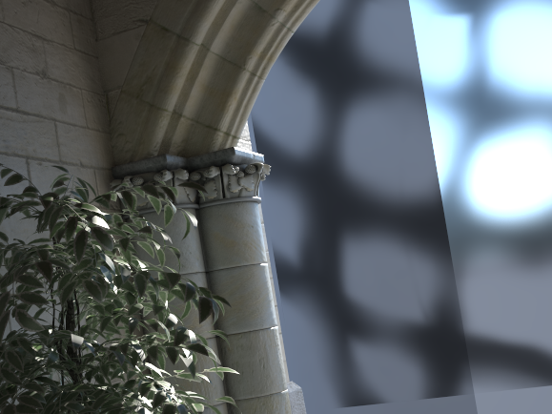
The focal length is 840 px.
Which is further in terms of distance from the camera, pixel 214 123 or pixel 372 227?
pixel 372 227

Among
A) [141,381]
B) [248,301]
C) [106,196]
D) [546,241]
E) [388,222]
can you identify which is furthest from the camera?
[388,222]

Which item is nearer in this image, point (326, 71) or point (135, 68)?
point (135, 68)

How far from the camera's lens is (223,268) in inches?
116

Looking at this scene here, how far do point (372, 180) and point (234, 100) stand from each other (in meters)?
1.70

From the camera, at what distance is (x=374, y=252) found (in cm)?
453

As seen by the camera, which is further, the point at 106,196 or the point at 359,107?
the point at 359,107

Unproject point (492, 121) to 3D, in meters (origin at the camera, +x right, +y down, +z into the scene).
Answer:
(1.08, -0.42, 4.35)

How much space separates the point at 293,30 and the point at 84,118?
2.57 feet

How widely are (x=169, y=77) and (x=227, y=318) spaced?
84 centimetres

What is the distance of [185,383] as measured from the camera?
281cm

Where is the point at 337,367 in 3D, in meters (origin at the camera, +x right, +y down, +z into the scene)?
(0.34, 0.88, 4.57)

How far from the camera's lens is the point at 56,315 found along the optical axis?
2475 millimetres

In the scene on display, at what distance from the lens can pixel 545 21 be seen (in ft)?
14.1

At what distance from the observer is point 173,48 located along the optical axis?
2.92 metres

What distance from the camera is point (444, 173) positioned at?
4425 millimetres

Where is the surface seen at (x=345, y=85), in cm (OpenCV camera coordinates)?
(37, -65, 464)

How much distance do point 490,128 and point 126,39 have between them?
2113 millimetres

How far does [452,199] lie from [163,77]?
200cm

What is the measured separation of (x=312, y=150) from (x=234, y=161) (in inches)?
69.4

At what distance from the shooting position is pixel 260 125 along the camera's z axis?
4810mm

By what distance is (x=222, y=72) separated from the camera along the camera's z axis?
3.01 metres

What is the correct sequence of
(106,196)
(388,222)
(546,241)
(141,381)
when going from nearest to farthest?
(141,381) → (106,196) → (546,241) → (388,222)
